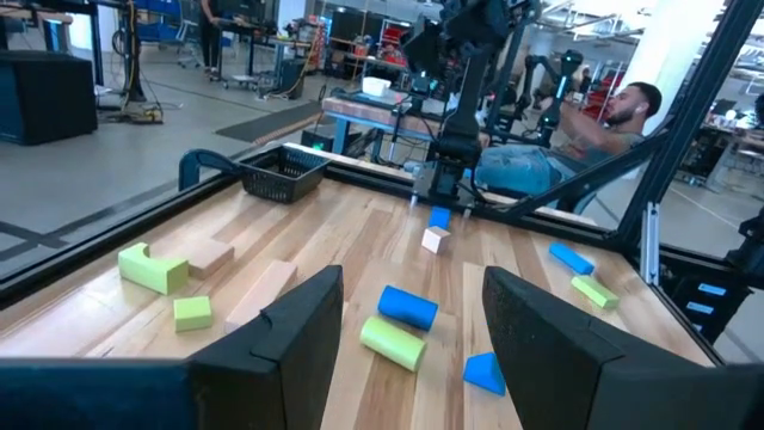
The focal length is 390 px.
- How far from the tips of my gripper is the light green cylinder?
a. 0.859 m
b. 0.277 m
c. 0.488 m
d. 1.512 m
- b. 0.277 m
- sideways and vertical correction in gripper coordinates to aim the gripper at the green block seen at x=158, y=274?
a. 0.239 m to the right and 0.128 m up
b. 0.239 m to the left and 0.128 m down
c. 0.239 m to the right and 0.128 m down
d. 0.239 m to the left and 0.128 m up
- b. 0.239 m to the left and 0.128 m down
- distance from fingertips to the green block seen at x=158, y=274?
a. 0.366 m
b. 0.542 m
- a. 0.366 m
